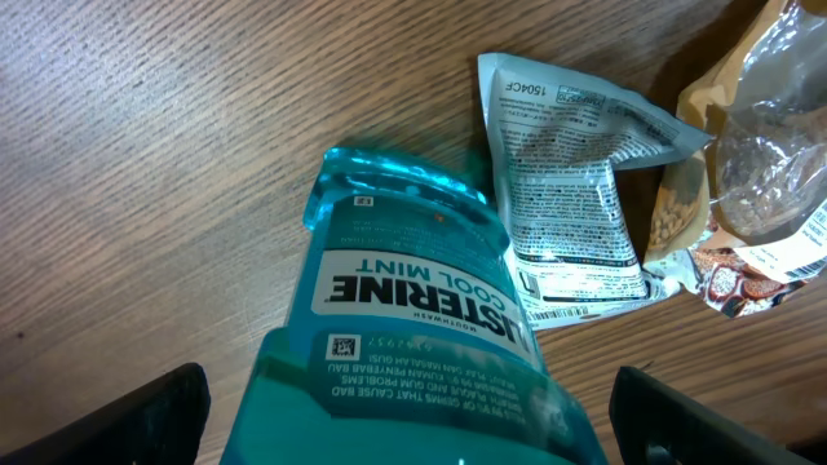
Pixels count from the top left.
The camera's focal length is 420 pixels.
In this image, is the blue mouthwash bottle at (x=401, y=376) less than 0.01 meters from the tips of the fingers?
no

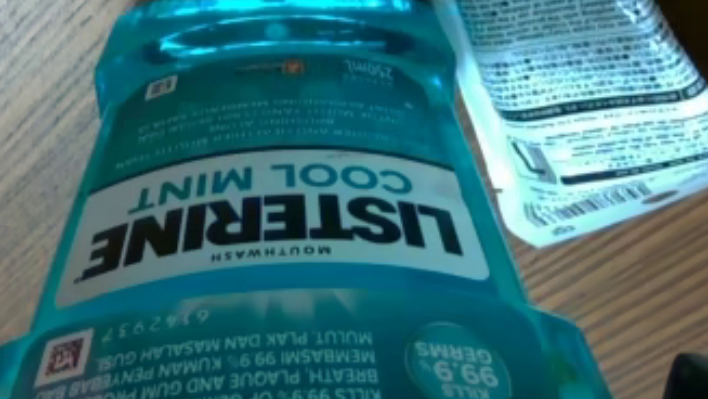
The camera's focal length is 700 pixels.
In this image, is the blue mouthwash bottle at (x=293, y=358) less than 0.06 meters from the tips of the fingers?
yes

